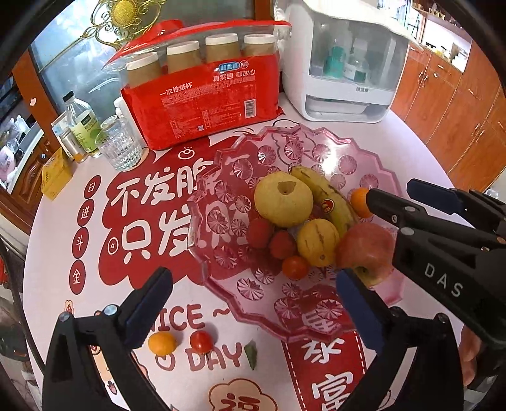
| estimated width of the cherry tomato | 29 mm. |
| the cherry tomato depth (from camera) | 199 mm. |
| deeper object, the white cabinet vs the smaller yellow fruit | The white cabinet. |
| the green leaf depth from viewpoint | 182 mm. |
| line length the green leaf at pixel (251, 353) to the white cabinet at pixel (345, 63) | 484 mm. |
